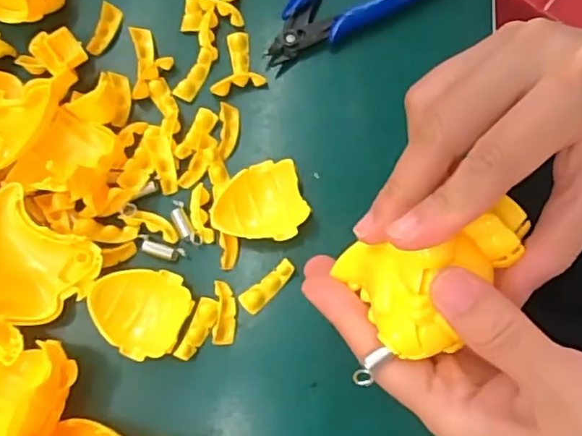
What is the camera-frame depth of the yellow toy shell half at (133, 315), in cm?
26.4
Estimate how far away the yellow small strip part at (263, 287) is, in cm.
27.4
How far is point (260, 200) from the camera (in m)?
0.28
